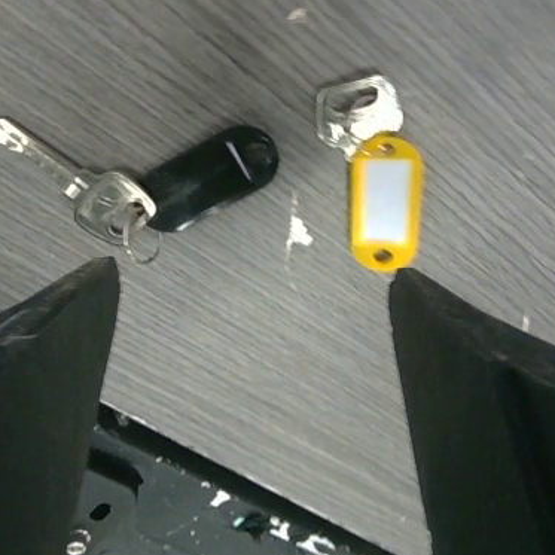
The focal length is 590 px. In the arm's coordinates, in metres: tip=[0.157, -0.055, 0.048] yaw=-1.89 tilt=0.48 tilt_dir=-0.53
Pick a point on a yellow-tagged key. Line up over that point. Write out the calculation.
Yellow-tagged key: at (387, 170)
Where the gripper would land: (239, 209)
Offset right in the picture: about 0.045 m
Offset up in the picture: about 0.015 m
Picture right, in the arm's axes = (cos(yaw), sin(yaw)) = (cos(-1.89), sin(-1.89)) = (-0.314, -0.949)
Picture up, in the arm's axes = (-sin(yaw), cos(yaw)) = (0.949, -0.314)
Move = offset right * picture right + offset up * picture up = 0.045 * (-0.314, -0.949) + 0.015 * (0.949, -0.314) = (0.000, -0.047) m
Target = tip + move = (0.157, -0.055) + (0.000, -0.047) = (0.157, -0.102) m
Distance to move = sqrt(0.000^2 + (-0.047)^2) = 0.047 m
Lined up to begin with (within 0.02 m)? 0.047 >= 0.02, so no
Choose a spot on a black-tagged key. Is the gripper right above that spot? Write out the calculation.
Black-tagged key: at (232, 164)
Where the gripper would land: (239, 209)
Offset right in the picture: about -0.002 m
Offset up in the picture: about 0.017 m
Picture right, in the arm's axes = (cos(yaw), sin(yaw)) = (cos(-1.89), sin(-1.89)) = (-0.314, -0.949)
Picture up, in the arm's axes = (-sin(yaw), cos(yaw)) = (0.949, -0.314)
Move = offset right * picture right + offset up * picture up = -0.002 * (-0.314, -0.949) + 0.017 * (0.949, -0.314) = (0.017, -0.003) m
Target = tip + move = (0.157, -0.055) + (0.017, -0.003) = (0.174, -0.058) m
Distance to move = sqrt(0.017^2 + (-0.003)^2) = 0.017 m
Lined up (within 0.02 m)? 0.017 < 0.02, so yes
